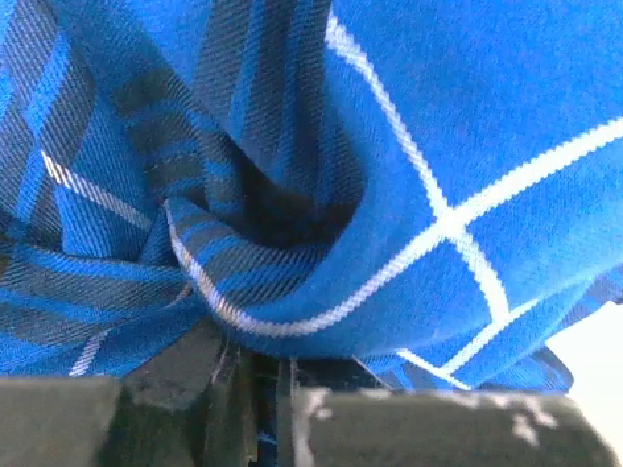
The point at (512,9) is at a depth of 7.5 centimetres.
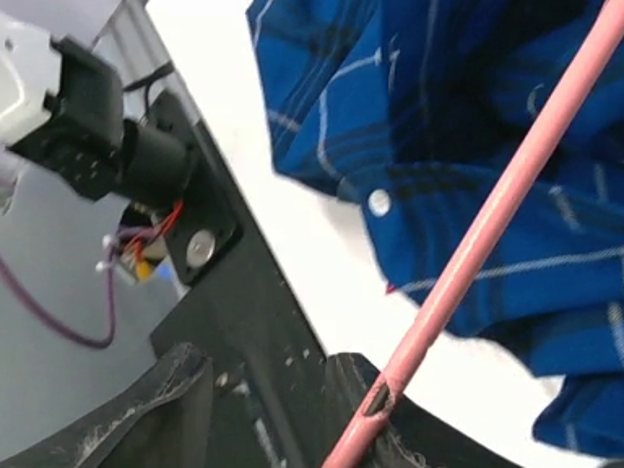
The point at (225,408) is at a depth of 42.5 centimetres.
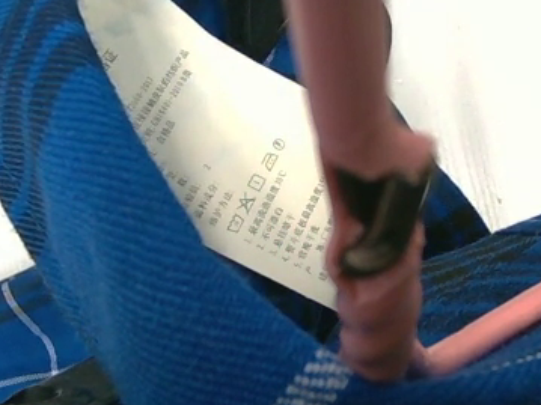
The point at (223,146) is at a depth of 14.1 centimetres.
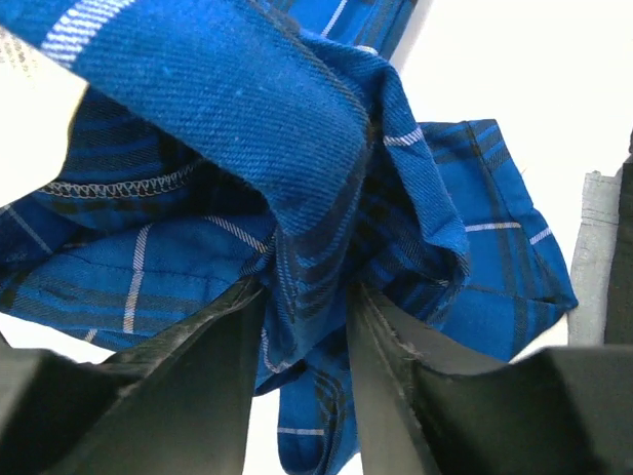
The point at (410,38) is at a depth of 28.2 centimetres.
